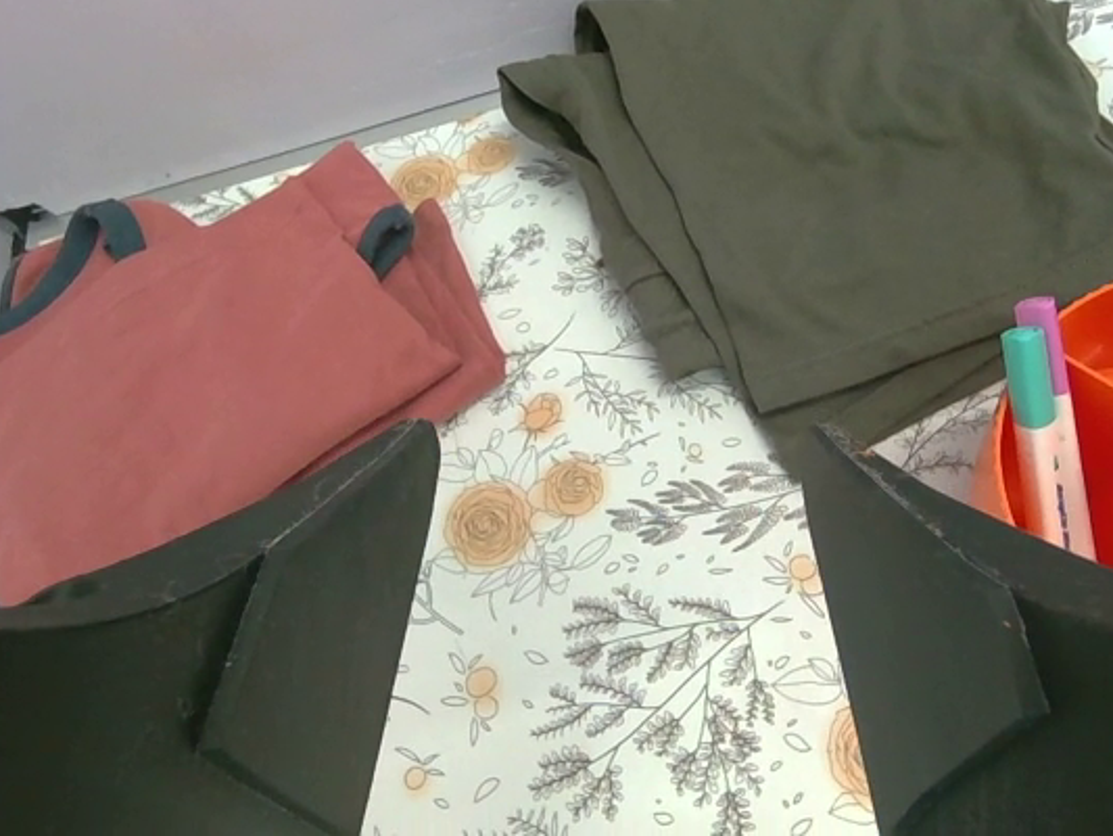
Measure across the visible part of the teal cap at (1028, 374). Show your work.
True size ≈ 3.2 cm
Opposite edges: (1022, 326), (1035, 428)
Size in pixels = √((1035 − 1022)² + (428 − 326)²) = 103 px
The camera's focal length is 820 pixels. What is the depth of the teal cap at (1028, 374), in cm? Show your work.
Distance = focal length × true size ÷ size in pixels = 820 × 3.2 ÷ 103 = 25.5 cm
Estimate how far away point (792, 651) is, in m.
0.32
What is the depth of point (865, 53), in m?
0.41
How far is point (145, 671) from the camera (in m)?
0.06
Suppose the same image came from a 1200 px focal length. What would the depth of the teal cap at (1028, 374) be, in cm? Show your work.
Distance = focal length × true size ÷ size in pixels = 1200 × 3.2 ÷ 103 = 37.3 cm
